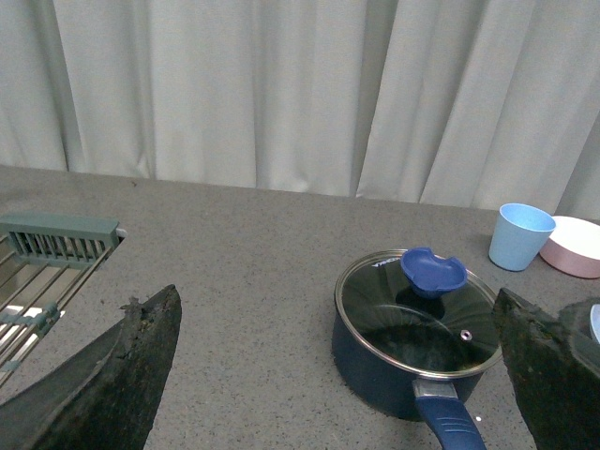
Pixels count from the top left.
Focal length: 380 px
With depth held fixed, what translation aligns the gripper with the pot at pixel column 380, row 370?
Adjust 6.1 cm right and 20.6 cm down.
What is the depth value of the pot at pixel column 380, row 370?
Looks like 33.0 cm.
